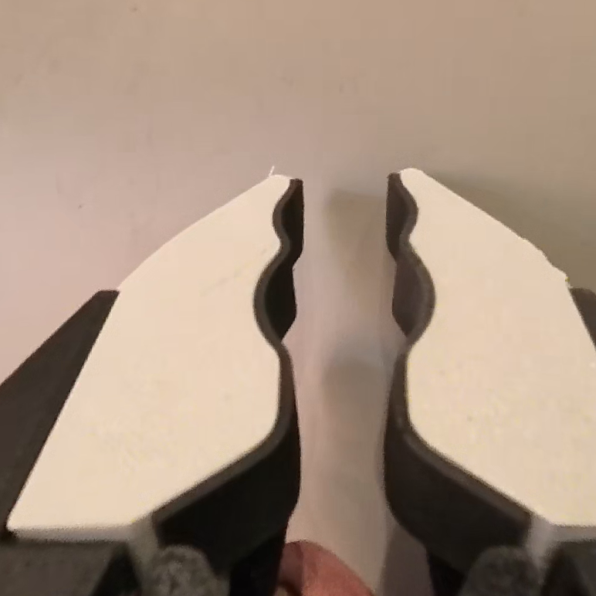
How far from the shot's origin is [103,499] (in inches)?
2.74

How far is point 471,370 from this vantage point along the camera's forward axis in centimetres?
8.0

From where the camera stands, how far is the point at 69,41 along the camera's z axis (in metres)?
0.19

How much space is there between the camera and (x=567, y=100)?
0.414 ft

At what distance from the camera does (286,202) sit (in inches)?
4.48

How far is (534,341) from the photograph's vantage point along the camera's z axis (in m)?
0.08

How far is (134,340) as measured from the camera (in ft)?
0.29
